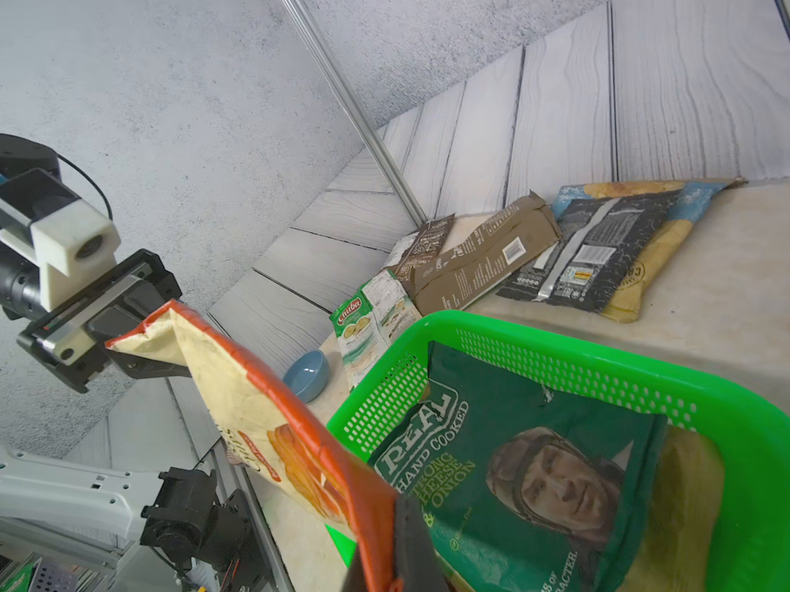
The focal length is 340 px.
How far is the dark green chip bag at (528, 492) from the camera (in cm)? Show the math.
Actual size ≈ 24.9 cm
Edge pixels: (381, 445), (643, 530)
Size in pixels = √((643 − 381)² + (530 − 445)²) = 275 px
Distance from the camera = focal length × actual size ÷ size in pixels = 340 × 24.9 ÷ 275 = 30.8 cm
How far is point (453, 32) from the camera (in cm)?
55.5
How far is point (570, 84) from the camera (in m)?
0.493
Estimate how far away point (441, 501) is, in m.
0.316
